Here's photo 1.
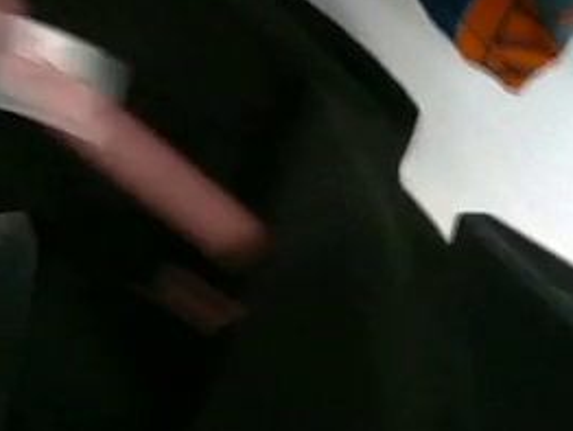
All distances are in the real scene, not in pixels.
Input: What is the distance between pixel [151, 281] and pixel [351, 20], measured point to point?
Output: About 15.0cm
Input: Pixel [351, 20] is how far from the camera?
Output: About 38.9cm
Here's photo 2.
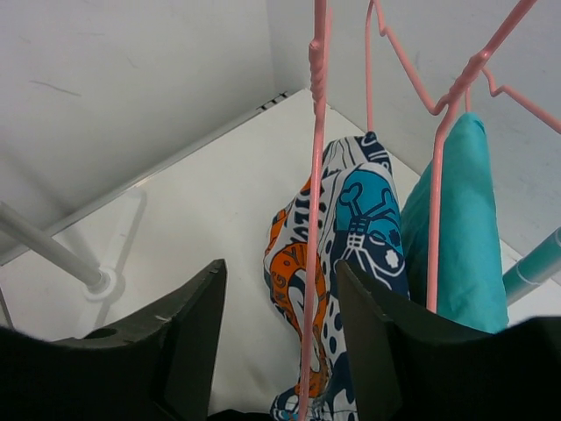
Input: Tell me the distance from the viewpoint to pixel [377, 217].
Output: About 25.1cm
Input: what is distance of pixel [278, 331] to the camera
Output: About 50.7cm
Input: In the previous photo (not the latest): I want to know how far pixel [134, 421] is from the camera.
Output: About 31.7cm
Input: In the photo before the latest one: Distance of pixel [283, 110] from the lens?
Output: About 35.6cm
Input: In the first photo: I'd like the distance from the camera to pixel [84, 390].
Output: About 31.1cm
